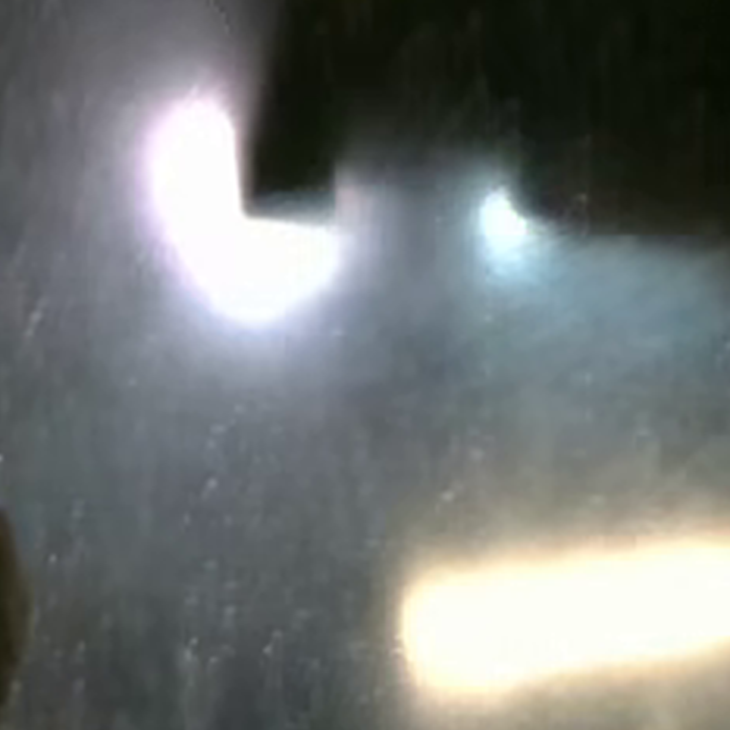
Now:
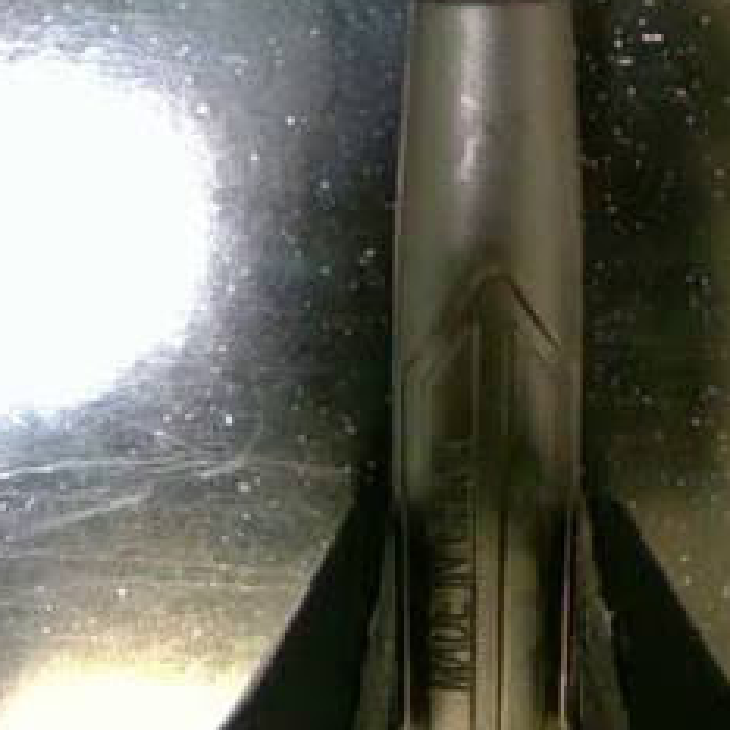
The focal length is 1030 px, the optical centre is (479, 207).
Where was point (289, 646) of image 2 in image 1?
on the gripper
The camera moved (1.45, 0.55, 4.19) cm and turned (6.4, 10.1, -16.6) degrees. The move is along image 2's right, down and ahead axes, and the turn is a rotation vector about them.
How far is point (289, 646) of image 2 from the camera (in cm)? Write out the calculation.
Same point in image 1: it moves with the camera, so can't triangulate
Depth: about 7.2 cm
